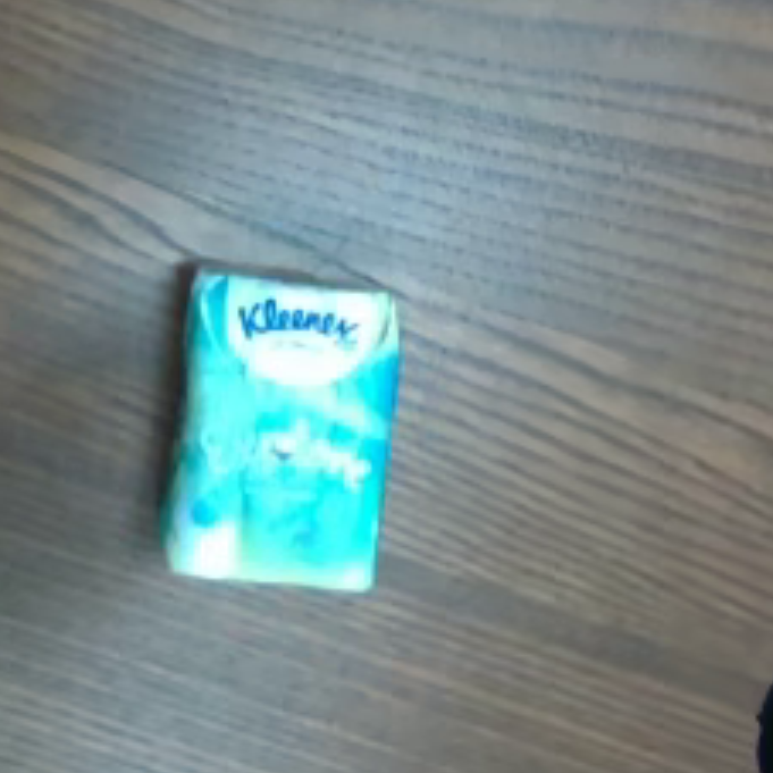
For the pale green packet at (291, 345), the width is 5.0 cm.
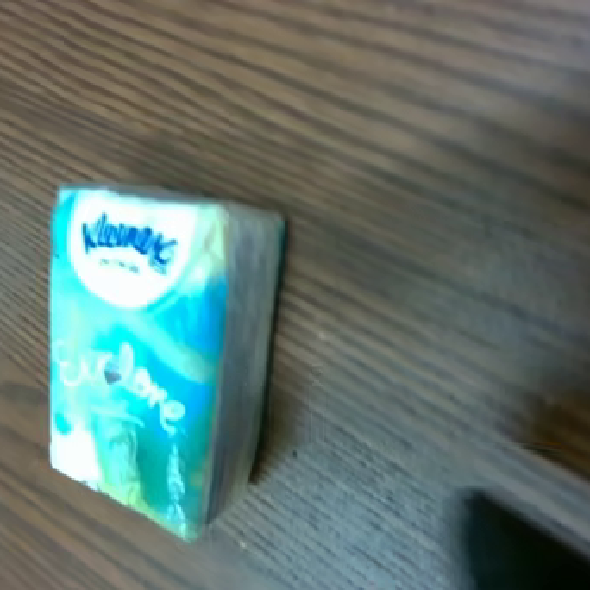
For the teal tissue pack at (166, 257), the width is 5.4 cm.
